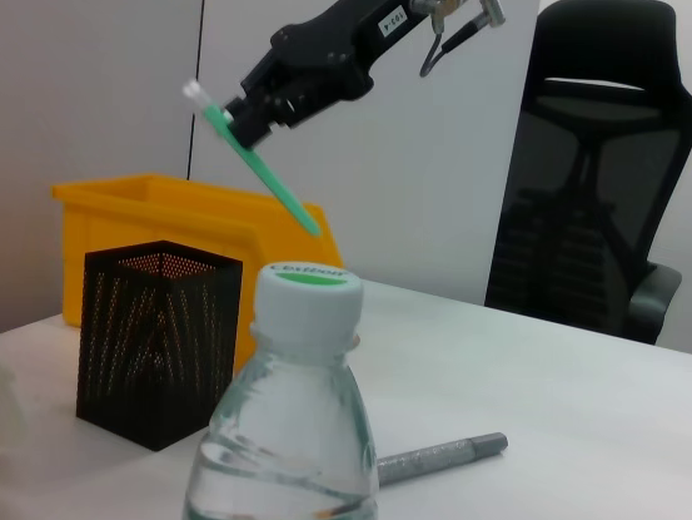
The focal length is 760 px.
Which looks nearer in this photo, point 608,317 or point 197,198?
point 197,198

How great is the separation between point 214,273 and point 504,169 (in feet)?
1.683

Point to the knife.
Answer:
(259,164)

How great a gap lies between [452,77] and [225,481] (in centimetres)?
75.5

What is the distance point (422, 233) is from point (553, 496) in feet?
1.621

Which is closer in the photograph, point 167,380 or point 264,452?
point 264,452

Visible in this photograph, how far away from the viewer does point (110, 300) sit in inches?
18.36

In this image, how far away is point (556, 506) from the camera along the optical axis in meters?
0.469

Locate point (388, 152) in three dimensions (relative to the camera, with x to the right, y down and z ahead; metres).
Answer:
(0.052, -0.132, 0.930)

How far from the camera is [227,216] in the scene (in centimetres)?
71.2

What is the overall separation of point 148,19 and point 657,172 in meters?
1.226

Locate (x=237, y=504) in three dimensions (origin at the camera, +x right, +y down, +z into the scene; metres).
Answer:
(-0.029, 0.064, 0.202)

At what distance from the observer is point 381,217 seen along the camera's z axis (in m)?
0.950

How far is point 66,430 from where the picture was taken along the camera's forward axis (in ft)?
1.575

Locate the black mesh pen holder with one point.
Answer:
(155, 340)

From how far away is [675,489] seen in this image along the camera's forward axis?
511mm

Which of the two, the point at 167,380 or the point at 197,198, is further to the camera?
the point at 197,198

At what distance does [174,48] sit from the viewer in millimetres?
915

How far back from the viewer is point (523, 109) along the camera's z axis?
6.025 ft
